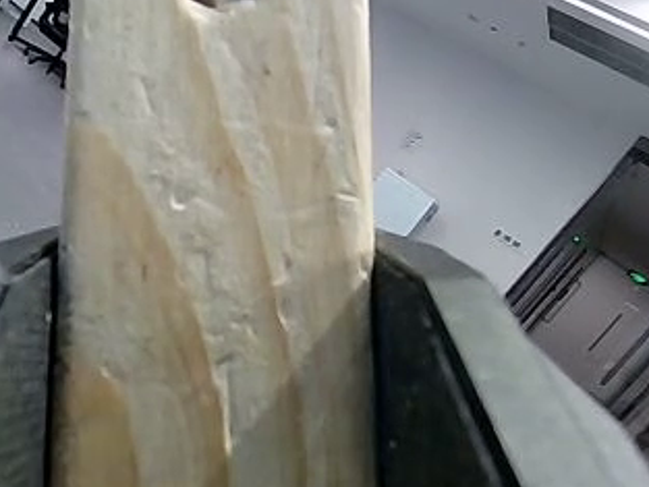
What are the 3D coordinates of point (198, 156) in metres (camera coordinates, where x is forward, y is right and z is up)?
(0.078, -0.016, 0.011)

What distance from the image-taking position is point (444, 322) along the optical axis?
0.069 meters

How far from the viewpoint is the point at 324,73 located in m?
0.082

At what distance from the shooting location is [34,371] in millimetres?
71

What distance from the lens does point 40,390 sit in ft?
0.242

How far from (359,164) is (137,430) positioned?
0.143ft

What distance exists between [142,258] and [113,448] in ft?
0.077

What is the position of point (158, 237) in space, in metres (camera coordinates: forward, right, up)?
(0.077, -0.021, 0.001)

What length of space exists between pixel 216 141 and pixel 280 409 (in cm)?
3.4

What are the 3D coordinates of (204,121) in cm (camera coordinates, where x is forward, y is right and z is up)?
(7.8, -1.5, 1.6)

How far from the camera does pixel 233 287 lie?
78mm

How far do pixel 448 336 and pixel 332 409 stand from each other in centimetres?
2.1

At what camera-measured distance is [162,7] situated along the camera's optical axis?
0.077 meters

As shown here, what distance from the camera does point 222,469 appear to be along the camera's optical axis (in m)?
0.078

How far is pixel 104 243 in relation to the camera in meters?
0.076

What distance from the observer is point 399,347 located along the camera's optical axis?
7.6cm
